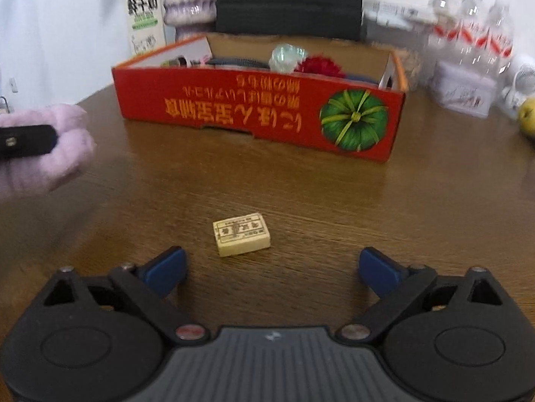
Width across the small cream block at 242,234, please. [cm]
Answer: Close to 3.2 centimetres.
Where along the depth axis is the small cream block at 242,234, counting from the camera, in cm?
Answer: I'd estimate 16.1 centimetres.
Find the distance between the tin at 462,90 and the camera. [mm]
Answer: Looks like 353 millimetres.
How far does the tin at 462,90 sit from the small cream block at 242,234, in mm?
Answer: Just about 409 millimetres.
